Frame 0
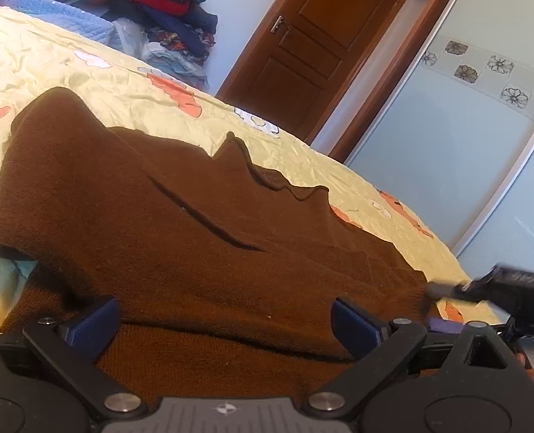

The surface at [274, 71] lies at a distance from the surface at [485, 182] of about 184cm.
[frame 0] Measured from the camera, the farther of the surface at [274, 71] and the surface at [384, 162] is the surface at [274, 71].
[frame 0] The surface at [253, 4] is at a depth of 208cm.
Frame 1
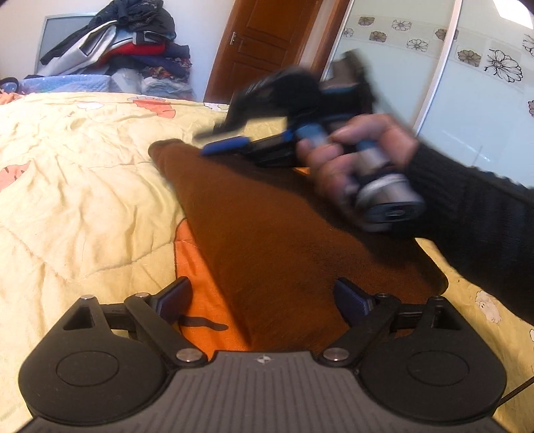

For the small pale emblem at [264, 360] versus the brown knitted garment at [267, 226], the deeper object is the brown knitted garment.
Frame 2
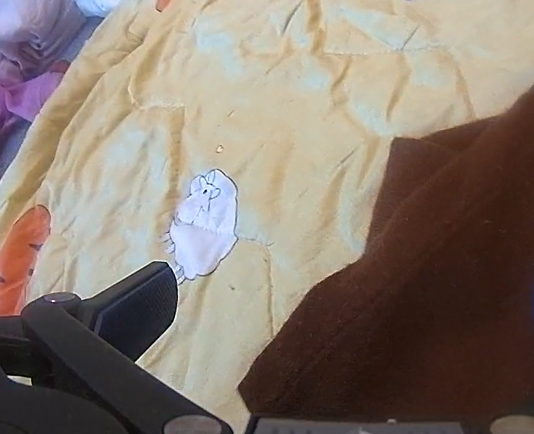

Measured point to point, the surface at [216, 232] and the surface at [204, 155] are 6cm apart.
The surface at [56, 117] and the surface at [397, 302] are 42cm apart.
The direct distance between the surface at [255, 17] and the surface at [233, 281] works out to 22cm.
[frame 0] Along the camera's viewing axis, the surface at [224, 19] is 209cm out.
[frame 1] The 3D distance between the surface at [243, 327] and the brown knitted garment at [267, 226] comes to 6cm.
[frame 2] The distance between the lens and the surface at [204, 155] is 37cm.
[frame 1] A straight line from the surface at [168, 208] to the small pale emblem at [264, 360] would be 17cm long.
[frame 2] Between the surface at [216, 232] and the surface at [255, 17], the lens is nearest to the surface at [216, 232].
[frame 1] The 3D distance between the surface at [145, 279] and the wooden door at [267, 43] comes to 265cm.
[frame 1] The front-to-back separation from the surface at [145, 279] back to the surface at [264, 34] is 183cm.
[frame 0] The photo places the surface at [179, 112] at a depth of 43cm.
